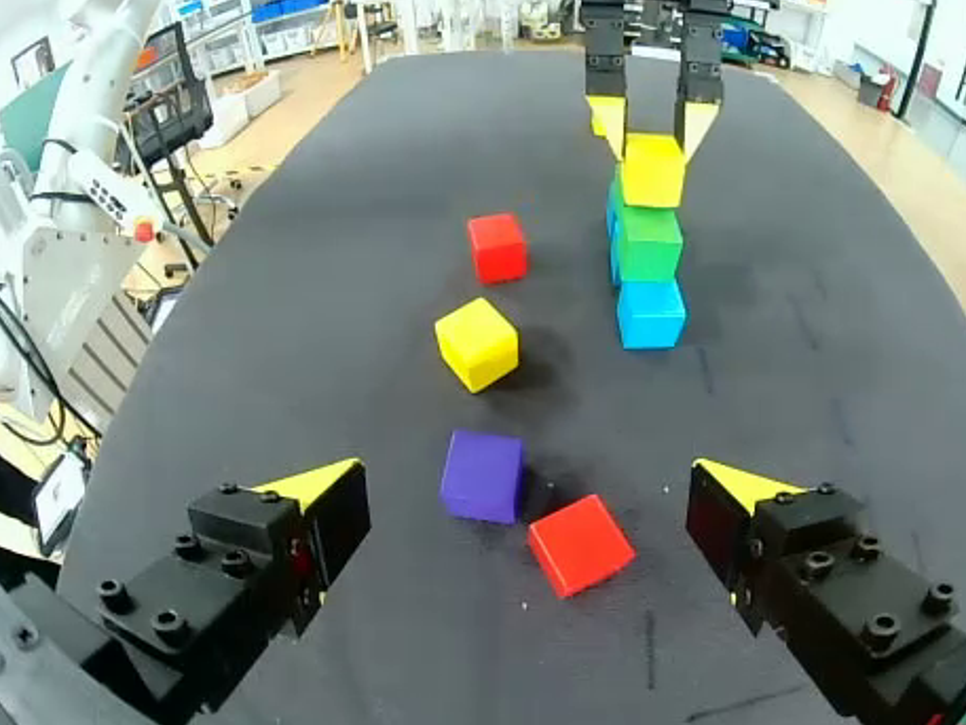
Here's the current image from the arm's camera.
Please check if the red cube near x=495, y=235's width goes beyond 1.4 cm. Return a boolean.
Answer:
true
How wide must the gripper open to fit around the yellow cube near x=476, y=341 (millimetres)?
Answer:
Close to 37 mm.
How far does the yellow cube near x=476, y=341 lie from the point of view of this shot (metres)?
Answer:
Estimated at 0.214 m.
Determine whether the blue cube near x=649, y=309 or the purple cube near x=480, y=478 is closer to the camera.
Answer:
That would be the purple cube.
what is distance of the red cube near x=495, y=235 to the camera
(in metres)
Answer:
Looks like 0.270 m.
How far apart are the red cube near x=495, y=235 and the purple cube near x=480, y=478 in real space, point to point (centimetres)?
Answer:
Around 15.3 cm, point to point.
